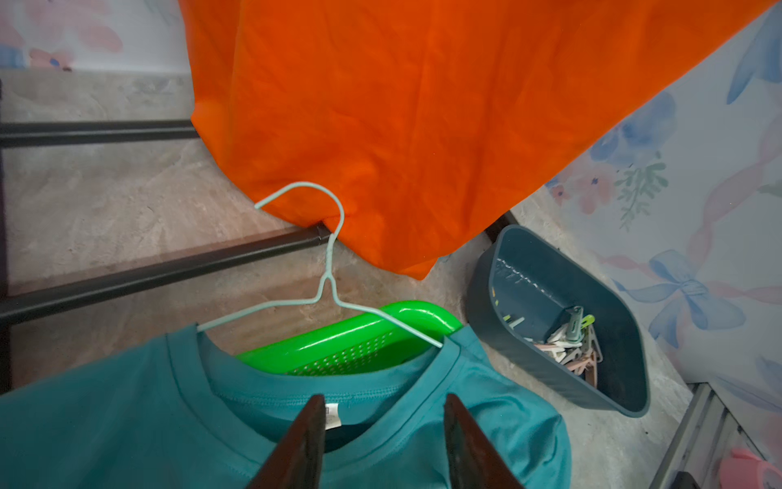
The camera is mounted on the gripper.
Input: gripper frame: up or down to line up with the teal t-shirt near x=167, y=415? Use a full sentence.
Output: To aim directly at the teal t-shirt near x=167, y=415, the end effector must shift, in its own frame, down.
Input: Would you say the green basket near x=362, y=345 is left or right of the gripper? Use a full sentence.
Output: Horizontally, the green basket near x=362, y=345 is offset from the gripper to the left.
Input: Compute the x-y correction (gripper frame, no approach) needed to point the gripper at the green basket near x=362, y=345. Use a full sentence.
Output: Aligning the claw with the green basket near x=362, y=345 in the tool frame takes 18 mm to the left and 75 mm down.
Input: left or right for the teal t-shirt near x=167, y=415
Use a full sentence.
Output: Aligning the TCP with the teal t-shirt near x=167, y=415 requires a shift to the left.
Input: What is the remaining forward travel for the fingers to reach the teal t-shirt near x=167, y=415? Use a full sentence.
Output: The fingertips would draw level with the teal t-shirt near x=167, y=415 after a forward move of 28 mm.
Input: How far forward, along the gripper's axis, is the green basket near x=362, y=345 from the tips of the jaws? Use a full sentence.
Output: The gripper's remaining advance to be level with the green basket near x=362, y=345 is 100 mm.
